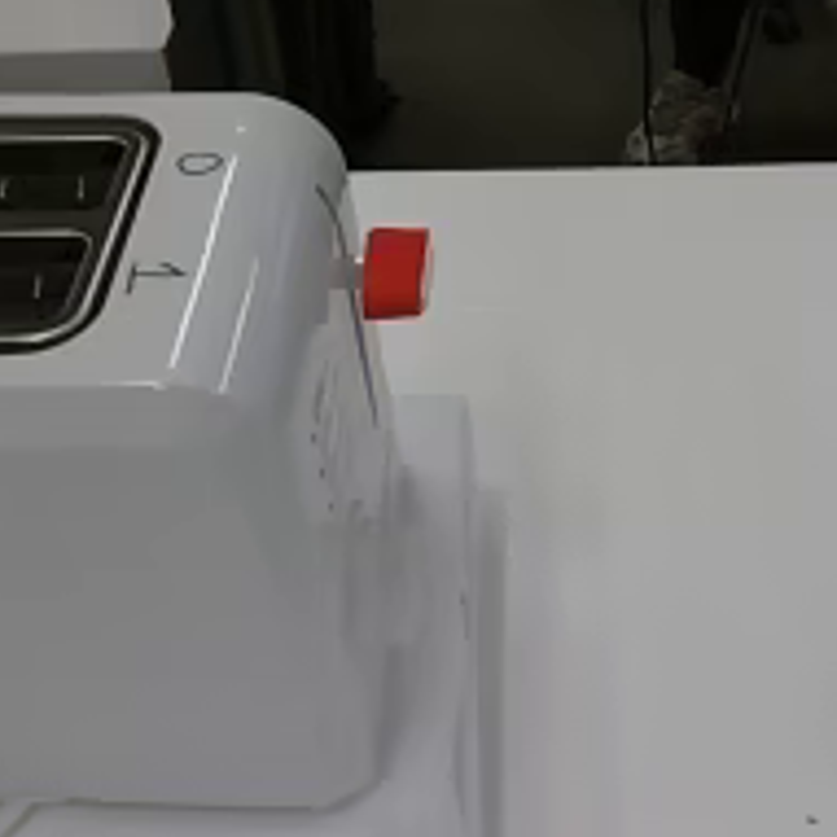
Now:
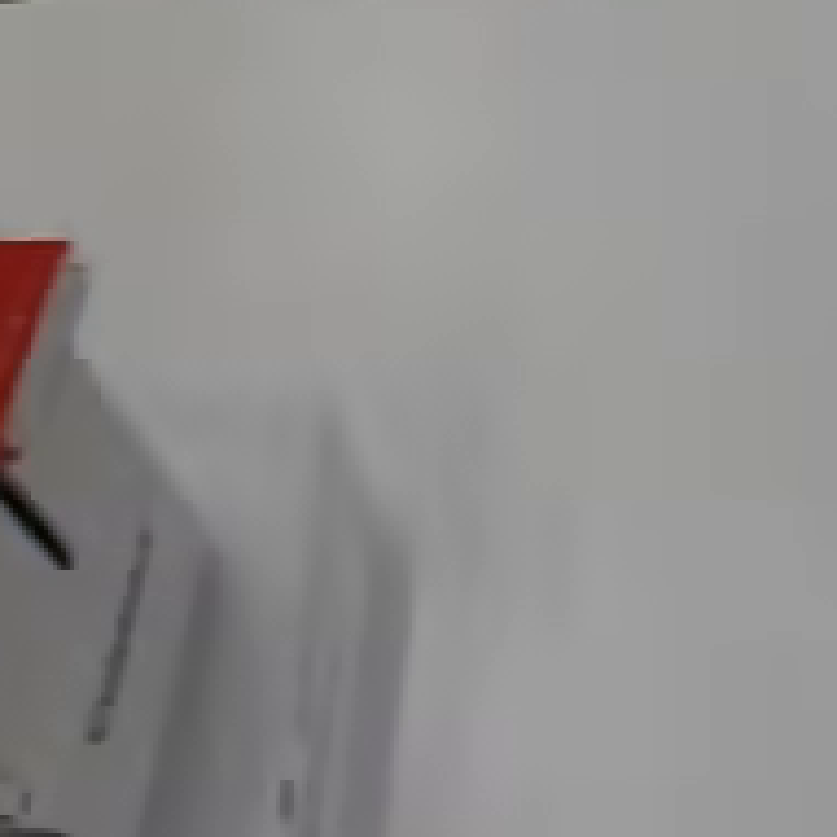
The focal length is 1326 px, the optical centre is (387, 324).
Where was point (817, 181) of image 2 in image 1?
[732, 319]
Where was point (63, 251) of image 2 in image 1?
[427, 235]
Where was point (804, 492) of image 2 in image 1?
[727, 486]
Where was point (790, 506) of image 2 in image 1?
[719, 492]
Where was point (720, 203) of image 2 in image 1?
[673, 328]
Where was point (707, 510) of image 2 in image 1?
[669, 493]
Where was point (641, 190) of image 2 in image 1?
[623, 317]
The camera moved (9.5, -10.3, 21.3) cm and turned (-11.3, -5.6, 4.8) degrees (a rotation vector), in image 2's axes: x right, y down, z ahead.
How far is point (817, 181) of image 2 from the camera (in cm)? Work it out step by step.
Same point in image 1: (732, 319)
Lens distortion: small
Corrected for the turn = (732, 319) rotated by (11.3, 5.6, -4.8) degrees = (871, 13)
Parallax in y = 13 − 181 = -168 px
Pixels from centre = 13 − 324 = -311 px
Depth = (focal length × move down − pixels from centre × move ahead) ÷ parallax = (1326 × (-10.3) − (-311) × 21.3) ÷ (-168) = (-13657.8 − (-6624.3)) ÷ (-168) = -7033.5 ÷ (-168) = 41.9 cm
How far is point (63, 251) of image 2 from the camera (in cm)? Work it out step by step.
Same point in image 1: (427, 235)
Lens distortion: small
Corrected for the turn = (427, 235) rotated by (11.3, 5.6, -4.8) degrees = (542, -45)
Parallax in x = 542 − 63 = 479 px
Pixels from centre = 542 − 387 = 155 px
Depth = (focal length × move right − pixels from centre × move ahead) ÷ parallax = (1326 × 9.5 − 155 × 21.3) ÷ 479 = (12597 − 3301.5) ÷ 479 = 9295.5 ÷ 479 = 19.4 cm
